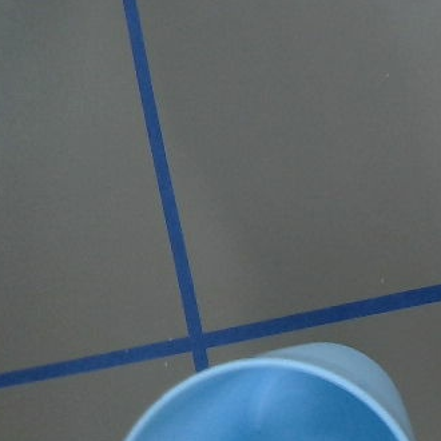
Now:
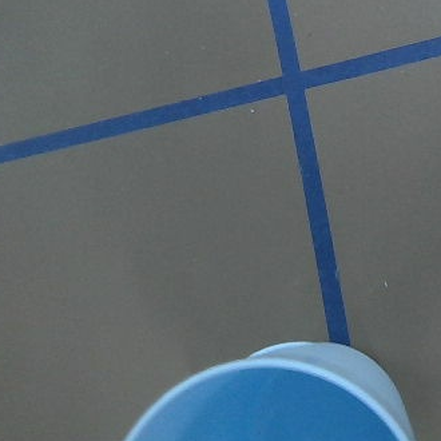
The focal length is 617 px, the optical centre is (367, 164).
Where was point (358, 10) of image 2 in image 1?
[246, 283]
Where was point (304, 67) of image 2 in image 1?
[206, 330]
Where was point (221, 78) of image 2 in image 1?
[141, 335]
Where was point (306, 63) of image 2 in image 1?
[208, 326]
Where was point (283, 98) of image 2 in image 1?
[190, 354]
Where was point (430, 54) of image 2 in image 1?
[302, 326]
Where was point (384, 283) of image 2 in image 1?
out of view
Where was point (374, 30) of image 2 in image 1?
[258, 302]
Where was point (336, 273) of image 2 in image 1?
out of view
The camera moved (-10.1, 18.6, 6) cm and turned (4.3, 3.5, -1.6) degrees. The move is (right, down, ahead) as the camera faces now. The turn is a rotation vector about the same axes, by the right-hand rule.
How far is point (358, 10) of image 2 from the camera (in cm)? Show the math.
Same point in image 1: (246, 283)
Lens distortion: small
Corrected for the turn = (246, 283) rotated by (-4.3, -3.5, 1.6) degrees = (200, 330)
Disparity in y = 330 − 10 = 320 px
Pixels from centre = 330 − 164 = 166 px
Depth = (focal length × move down − pixels from centre × move ahead) / disparity = (617 × 18.6 − 166 × 6) / 320 = (11476.2 − 996) / 320 = 10480.2 / 320 = 32.8 cm
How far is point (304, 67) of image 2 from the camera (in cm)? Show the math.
Same point in image 1: (206, 330)
Lens distortion: small
Corrected for the turn = (206, 330) rotated by (-4.3, -3.5, 1.6) degrees = (155, 379)
Disparity in y = 379 − 67 = 312 px
Pixels from centre = 379 − 164 = 215 px
Depth = (focal length × move down − pixels from centre × move ahead) / disparity = (617 × 18.6 − 215 × 6) / 312 = (11476.2 − 1290) / 312 = 10186.2 / 312 = 32.6 cm
